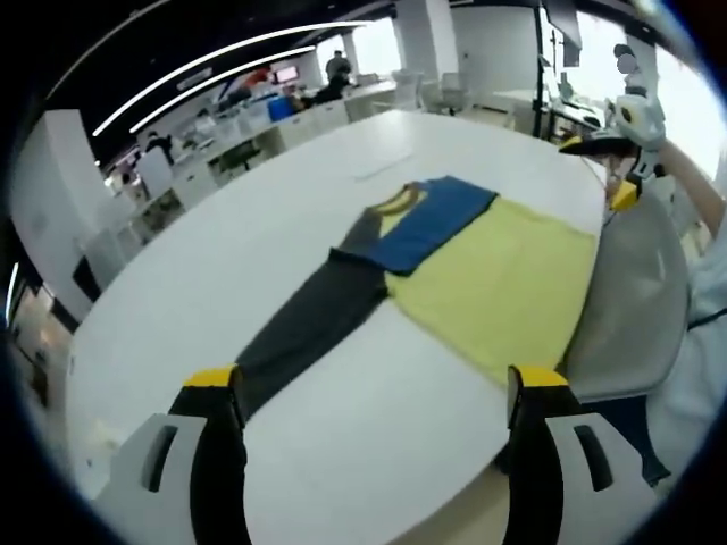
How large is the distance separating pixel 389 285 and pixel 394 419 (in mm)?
188

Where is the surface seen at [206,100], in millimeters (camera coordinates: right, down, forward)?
(-4304, -4271, 3922)

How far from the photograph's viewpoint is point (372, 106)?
2159mm

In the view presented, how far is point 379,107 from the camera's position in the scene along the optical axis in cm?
210.7

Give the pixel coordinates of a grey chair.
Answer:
(636, 307)

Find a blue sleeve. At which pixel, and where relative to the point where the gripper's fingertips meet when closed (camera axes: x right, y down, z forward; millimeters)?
(436, 216), offset (125, -147, 322)

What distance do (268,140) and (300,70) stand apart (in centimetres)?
357.3

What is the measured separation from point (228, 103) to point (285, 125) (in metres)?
4.053

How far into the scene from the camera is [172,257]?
56.9cm

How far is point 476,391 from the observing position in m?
0.230

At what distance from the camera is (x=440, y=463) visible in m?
0.181

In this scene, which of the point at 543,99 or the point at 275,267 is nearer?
the point at 275,267

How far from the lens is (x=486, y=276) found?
1.102 feet

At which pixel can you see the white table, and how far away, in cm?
(284, 182), 71.9 cm

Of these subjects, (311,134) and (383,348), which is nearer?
(383,348)

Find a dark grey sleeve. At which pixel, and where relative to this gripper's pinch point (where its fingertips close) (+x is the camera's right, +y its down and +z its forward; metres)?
(312, 324), offset (-0.084, 0.033, 0.208)

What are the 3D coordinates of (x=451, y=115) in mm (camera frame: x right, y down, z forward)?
(1251, -2420, 3163)

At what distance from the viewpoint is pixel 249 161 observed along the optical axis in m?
2.711

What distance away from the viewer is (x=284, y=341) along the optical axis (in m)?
0.318

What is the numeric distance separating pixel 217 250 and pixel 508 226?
2.188 feet

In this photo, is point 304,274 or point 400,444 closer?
point 400,444
